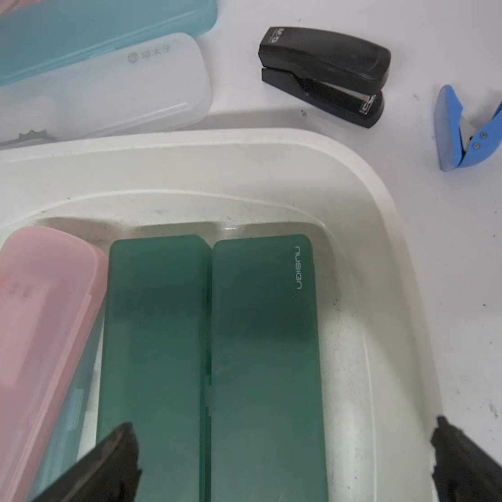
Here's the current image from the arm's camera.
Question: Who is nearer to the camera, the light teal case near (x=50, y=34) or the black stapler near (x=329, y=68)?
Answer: black stapler

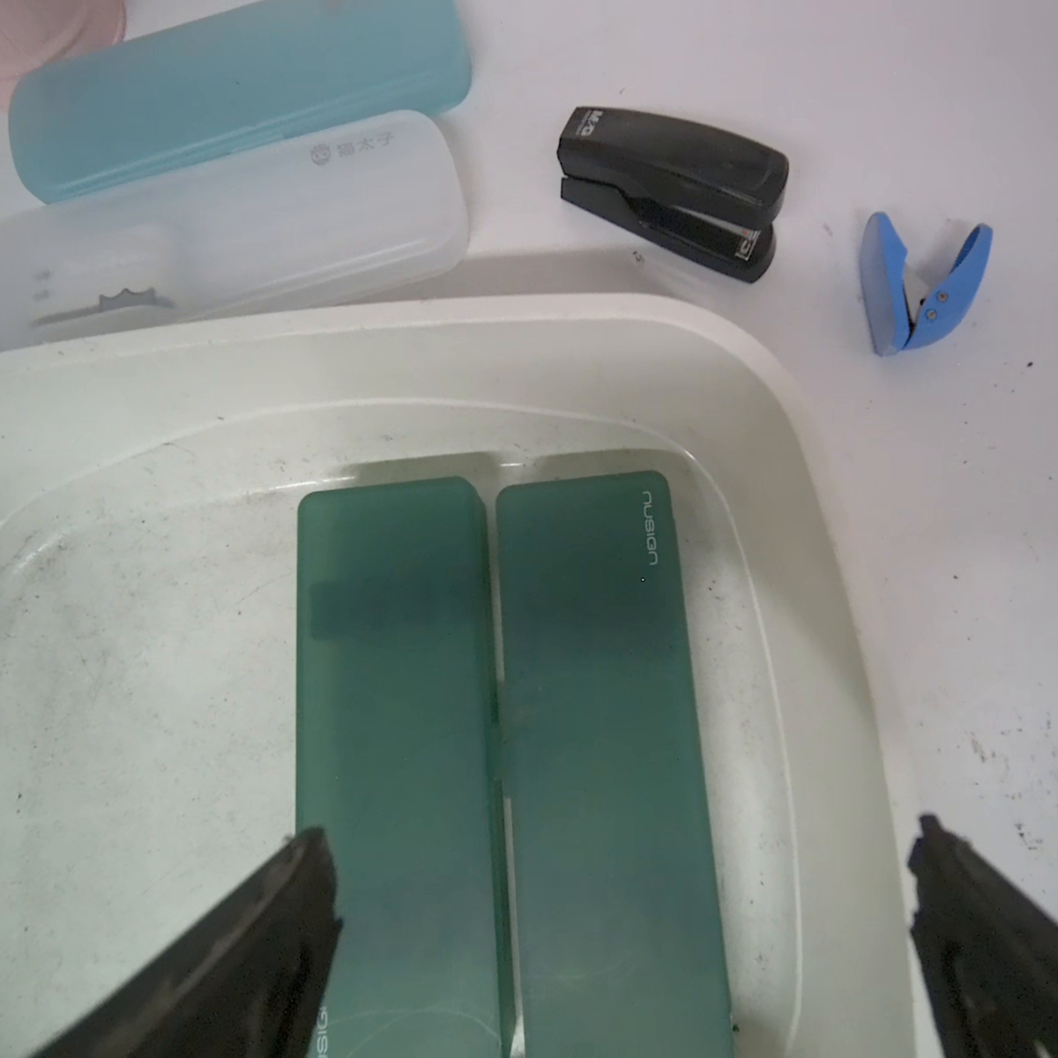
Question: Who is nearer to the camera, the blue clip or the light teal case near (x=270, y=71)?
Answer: blue clip

